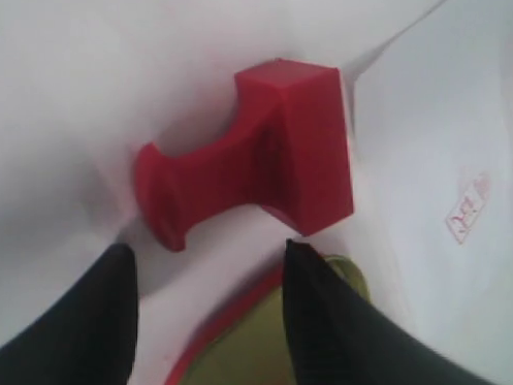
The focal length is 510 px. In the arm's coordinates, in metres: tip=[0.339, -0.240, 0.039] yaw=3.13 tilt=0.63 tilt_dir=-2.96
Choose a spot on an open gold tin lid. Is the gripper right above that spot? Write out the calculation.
Open gold tin lid: pixel (275, 355)
Going straight down, the gripper lands at: (169, 254)
Offset right in the image ≈ 0.037 m
Offset up in the image ≈ -0.045 m
Image right, in the arm's axes = (cos(yaw), sin(yaw)) = (cos(3.13), sin(3.13)) = (-1.000, 0.012)
Image up, in the arm's axes = (-sin(yaw), cos(yaw)) = (-0.012, -1.000)
Move = offset right * image right + offset up * image up = 0.037 * (-1.000, 0.012) + (-0.045) * (-0.012, -1.000) = (-0.036, 0.045) m
Goal = tip + move = (0.339, -0.240) + (-0.036, 0.045) = (0.303, -0.195) m
Length of the move = sqrt((-0.036)^2 + 0.045^2) = 0.058 m
Lined up (within 0.02 m)? 0.058 >= 0.02, so no
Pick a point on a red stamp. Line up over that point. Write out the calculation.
Red stamp: pixel (259, 153)
Going straight down, the gripper lands at: (169, 254)
Offset right in the image ≈ 0.018 m
Offset up in the image ≈ 0.027 m
Image right, in the arm's axes = (cos(yaw), sin(yaw)) = (cos(3.13), sin(3.13)) = (-1.000, 0.012)
Image up, in the arm's axes = (-sin(yaw), cos(yaw)) = (-0.012, -1.000)
Move = offset right * image right + offset up * image up = 0.018 * (-1.000, 0.012) + 0.027 * (-0.012, -1.000) = (-0.018, -0.027) m
Goal = tip + move = (0.339, -0.240) + (-0.018, -0.027) = (0.321, -0.267) m
Length of the move = sqrt((-0.018)^2 + (-0.027)^2) = 0.032 m
Lined up before the move (within 0.02 m)? 0.032 >= 0.02, so no
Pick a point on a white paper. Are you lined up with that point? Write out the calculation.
White paper: pixel (450, 127)
Going straight down, the gripper lands at: (169, 254)
Offset right in the image ≈ 0.124 m
Offset up in the image ≈ 0.019 m
Image right, in the arm's axes = (cos(yaw), sin(yaw)) = (cos(3.13), sin(3.13)) = (-1.000, 0.012)
Image up, in the arm's axes = (-sin(yaw), cos(yaw)) = (-0.012, -1.000)
Move = offset right * image right + offset up * image up = 0.124 * (-1.000, 0.012) + 0.019 * (-0.012, -1.000) = (-0.124, -0.018) m
Goal = tip + move = (0.339, -0.240) + (-0.124, -0.018) = (0.215, -0.258) m
Length of the move = sqrt((-0.124)^2 + (-0.018)^2) = 0.125 m
Lined up (within 0.02 m)? 0.125 >= 0.02, so no
